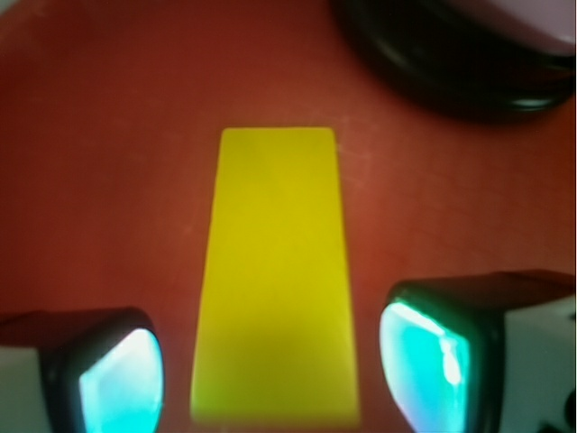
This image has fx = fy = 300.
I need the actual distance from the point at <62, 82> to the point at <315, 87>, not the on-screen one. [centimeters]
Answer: 7.4cm
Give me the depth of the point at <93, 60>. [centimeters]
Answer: Depth: 8.2cm.
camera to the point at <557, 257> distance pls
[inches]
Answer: The depth is 3.0in.
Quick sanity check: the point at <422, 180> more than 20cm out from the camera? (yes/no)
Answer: No
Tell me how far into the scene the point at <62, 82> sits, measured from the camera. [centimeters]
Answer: Estimated at 8.2cm.
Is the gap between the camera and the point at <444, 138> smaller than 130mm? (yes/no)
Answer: Yes
